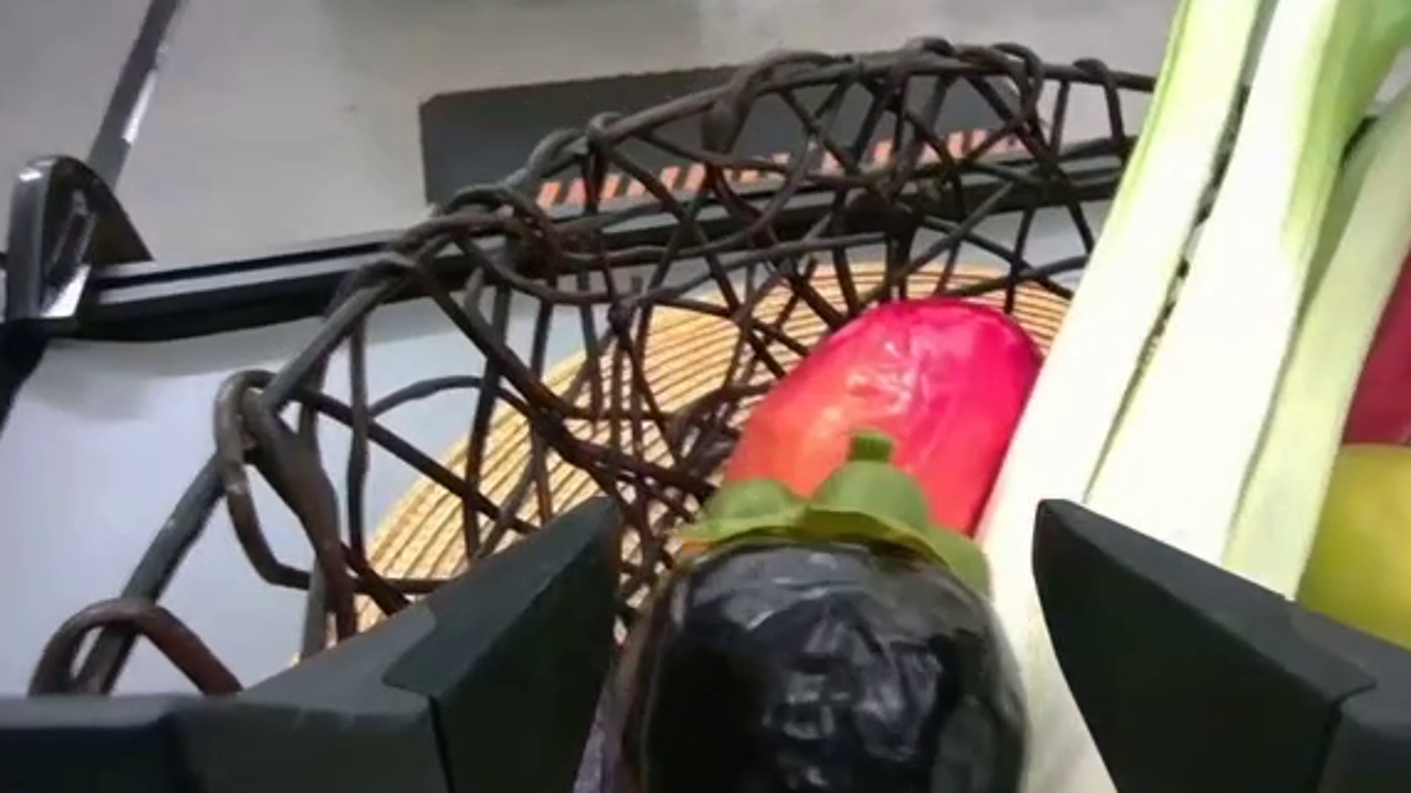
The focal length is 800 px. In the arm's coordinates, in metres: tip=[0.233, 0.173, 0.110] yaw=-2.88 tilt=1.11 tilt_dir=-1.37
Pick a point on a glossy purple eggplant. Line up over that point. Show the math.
Glossy purple eggplant: at (814, 697)
Where the gripper would land: (823, 558)
Error right in the picture ≈ -0.001 m
Error up in the picture ≈ -0.019 m
Picture right, in the arm's axes = (cos(yaw), sin(yaw)) = (cos(-2.88), sin(-2.88)) = (-0.966, -0.259)
Picture up, in the arm's axes = (-sin(yaw), cos(yaw)) = (0.259, -0.966)
Move = error right * picture right + error up * picture up = -0.001 * (-0.966, -0.259) + (-0.019) * (0.259, -0.966) = (-0.004, 0.019) m
Target = tip + move = (0.233, 0.173) + (-0.004, 0.019) = (0.229, 0.192) m
Length of the move = sqrt((-0.004)^2 + 0.019^2) = 0.019 m
Lined up before moving (within 0.02 m)? 0.019 < 0.02, so yes
